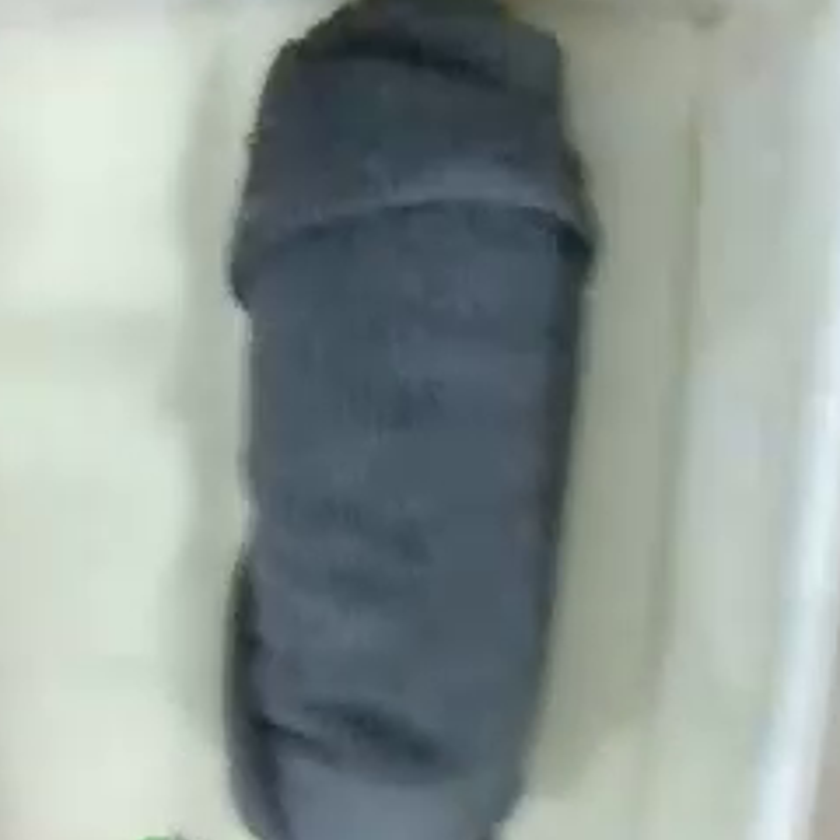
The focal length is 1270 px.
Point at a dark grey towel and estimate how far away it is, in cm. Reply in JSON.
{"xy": [411, 257], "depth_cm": 25.2}
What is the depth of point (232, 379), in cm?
32.7
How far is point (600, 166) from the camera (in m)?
0.315
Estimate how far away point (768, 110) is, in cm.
24.7
